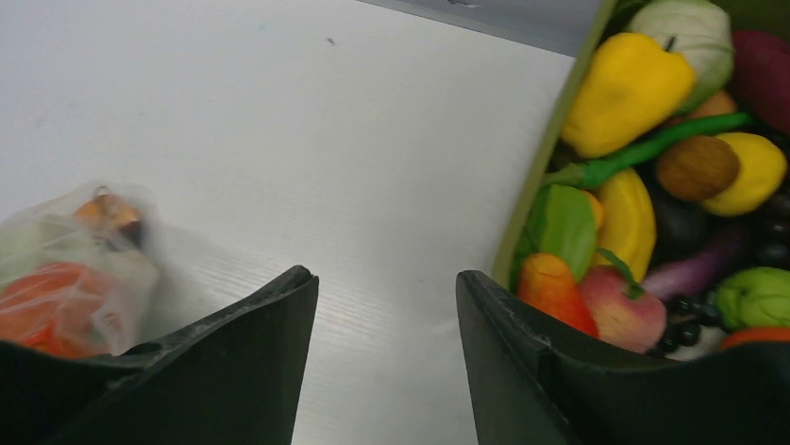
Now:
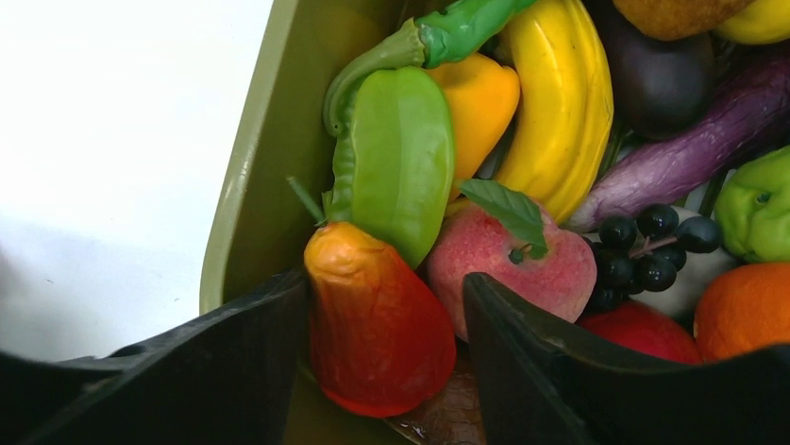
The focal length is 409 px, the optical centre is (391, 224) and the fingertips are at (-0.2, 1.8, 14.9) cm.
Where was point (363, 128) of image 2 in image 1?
[552, 209]
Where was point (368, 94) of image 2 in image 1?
[554, 193]
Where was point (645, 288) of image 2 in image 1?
[681, 344]
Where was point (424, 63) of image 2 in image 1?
[576, 185]
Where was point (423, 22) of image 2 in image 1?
[579, 166]
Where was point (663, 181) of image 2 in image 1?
[680, 283]
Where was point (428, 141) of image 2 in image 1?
[582, 222]
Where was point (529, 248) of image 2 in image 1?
[633, 290]
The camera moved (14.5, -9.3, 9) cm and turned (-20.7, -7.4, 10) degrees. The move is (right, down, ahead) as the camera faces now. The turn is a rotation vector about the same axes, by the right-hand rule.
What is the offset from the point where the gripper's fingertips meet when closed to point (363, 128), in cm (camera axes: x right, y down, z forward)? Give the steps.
In image 1: (552, 209)
Lens distortion: small
With the camera's turn undone = (552, 209) rotated by (20.7, 7.4, -10) degrees = (617, 7)
Parallax in x = 617 - 363 = 254 px
Pixels from centre = 617 - 391 = 226 px
Depth = (focal length · move right - pixels from centre · move ahead) / parallax = (409 · 14.5 - 226 · 9) / 254 = (5930.5 - 2034) / 254 = 3896.5 / 254 = 15.3 cm
Right of the camera = (x - centre x) · depth / focal length = (363 - 391) · 15.3 / 409 = -1.0 cm
Down from the camera = (y - centre y) · depth / focal length = (128 - 224) · 15.3 / 409 = -3.6 cm
Offset = (right, down, depth) - fingertips = (-1.0, -3.6, 15.3) - (-0.2, 1.8, 14.9) = (-0.8, -5.4, 0.4) cm
Between the fingers? no
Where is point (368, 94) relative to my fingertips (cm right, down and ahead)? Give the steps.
In image 1: (554, 193)
Lens distortion: small
With the camera's turn undone = (554, 193) rotated by (20.7, 7.4, -10) degrees = (620, -15)
Parallax in x = 620 - 368 = 252 px
Pixels from centre = 620 - 391 = 229 px
Depth = (focal length · move right - pixels from centre · move ahead) / parallax = (409 · 14.5 - 229 · 9) / 252 = (5930.5 - 2061) / 252 = 3869.5 / 252 = 15.4 cm
Right of the camera = (x - centre x) · depth / focal length = (368 - 391) · 15.4 / 409 = -0.9 cm
Down from the camera = (y - centre y) · depth / focal length = (94 - 224) · 15.4 / 409 = -4.9 cm
Offset = (right, down, depth) - fingertips = (-0.9, -4.9, 15.4) - (-0.2, 1.8, 14.9) = (-0.7, -6.7, 0.5) cm
Between the fingers? no
